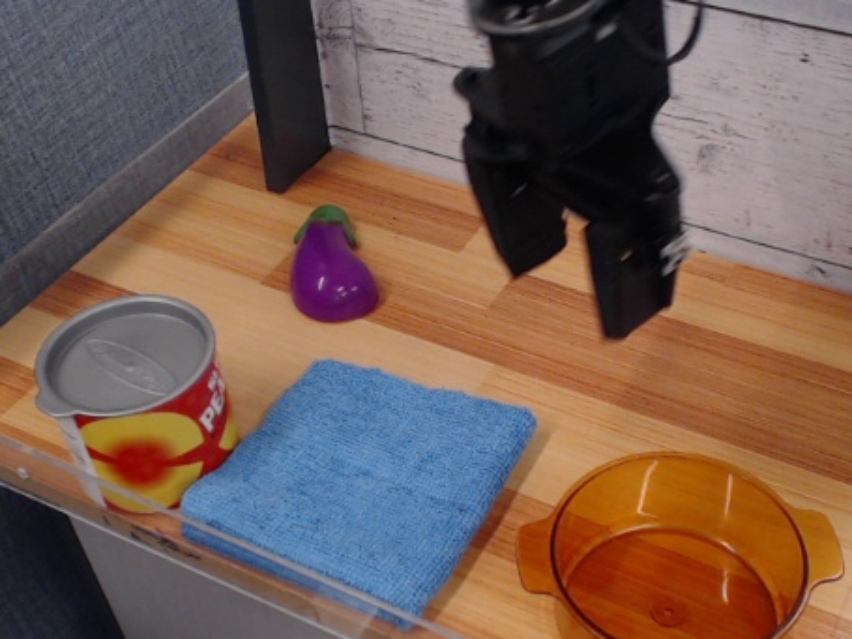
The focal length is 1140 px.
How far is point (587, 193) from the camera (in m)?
0.356
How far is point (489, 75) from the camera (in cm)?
38.0
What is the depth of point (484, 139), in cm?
38.1
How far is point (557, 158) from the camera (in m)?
0.341
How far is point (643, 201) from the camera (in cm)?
33.7
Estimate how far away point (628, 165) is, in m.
0.332
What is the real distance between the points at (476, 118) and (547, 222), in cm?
4.6
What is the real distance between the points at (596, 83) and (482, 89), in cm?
5.5
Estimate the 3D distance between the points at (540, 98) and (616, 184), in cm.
3.3
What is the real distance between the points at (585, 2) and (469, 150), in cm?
8.2
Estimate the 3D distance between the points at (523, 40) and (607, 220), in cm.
5.9
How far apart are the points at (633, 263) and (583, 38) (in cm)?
6.8
